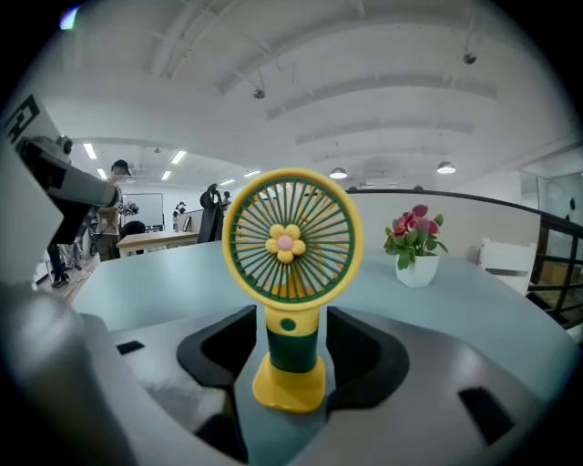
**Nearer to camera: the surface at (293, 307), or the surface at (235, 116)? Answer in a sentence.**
The surface at (293, 307) is in front.

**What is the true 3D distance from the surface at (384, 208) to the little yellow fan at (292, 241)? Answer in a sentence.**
My estimate is 0.56 m.

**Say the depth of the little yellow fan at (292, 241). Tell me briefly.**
0.07 m from the camera.

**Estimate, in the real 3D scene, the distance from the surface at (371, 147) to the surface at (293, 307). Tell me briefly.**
Around 5.52 m, point to point.

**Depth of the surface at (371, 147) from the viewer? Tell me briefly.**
Close to 3.79 m.

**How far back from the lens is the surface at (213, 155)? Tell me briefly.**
2.16 m from the camera.

